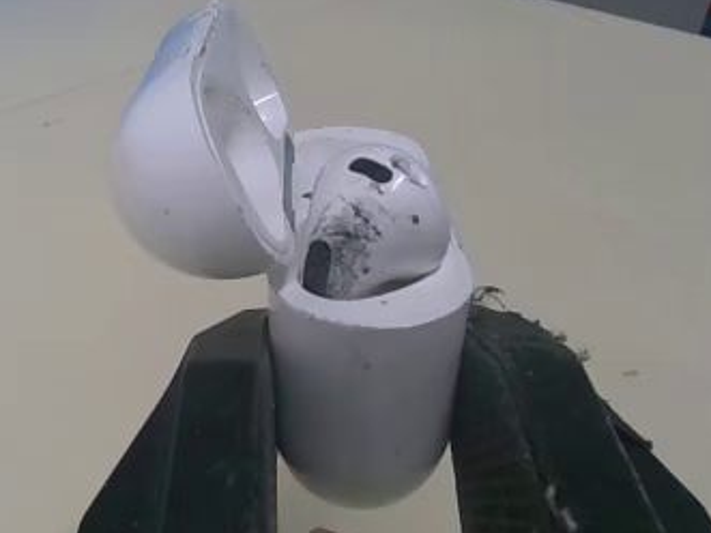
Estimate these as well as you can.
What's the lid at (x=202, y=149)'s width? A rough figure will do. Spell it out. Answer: Sixteen millimetres.
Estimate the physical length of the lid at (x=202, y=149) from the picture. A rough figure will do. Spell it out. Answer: Twenty-five millimetres.
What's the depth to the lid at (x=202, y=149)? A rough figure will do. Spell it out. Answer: Seventy millimetres.
